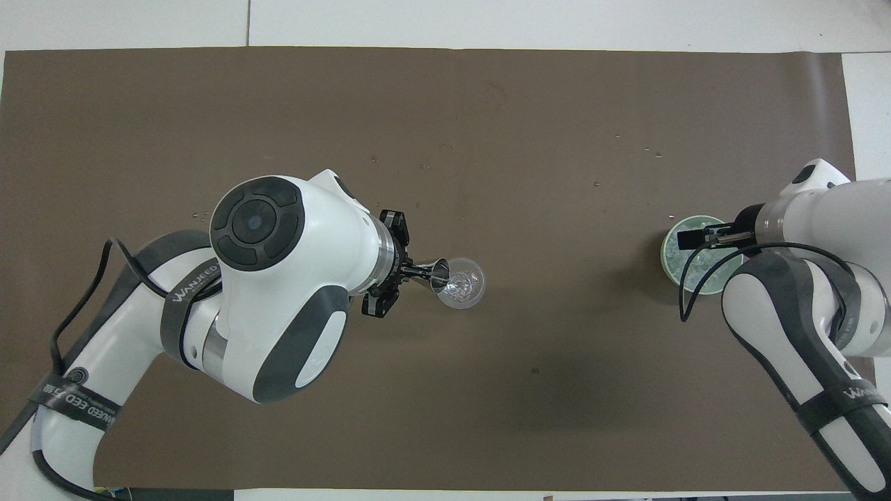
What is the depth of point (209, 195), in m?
0.869
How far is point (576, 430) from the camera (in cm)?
81.8
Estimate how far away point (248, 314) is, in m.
0.338
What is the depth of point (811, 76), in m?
0.884
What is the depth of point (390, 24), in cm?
90.9
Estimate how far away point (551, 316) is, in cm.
84.3
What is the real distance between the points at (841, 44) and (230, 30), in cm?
115.8
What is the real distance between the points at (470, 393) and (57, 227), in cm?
80.5
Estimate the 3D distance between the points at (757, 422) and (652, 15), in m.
0.762
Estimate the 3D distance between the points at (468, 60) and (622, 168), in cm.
35.0
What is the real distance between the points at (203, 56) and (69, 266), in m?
0.453
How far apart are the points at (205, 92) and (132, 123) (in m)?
0.147
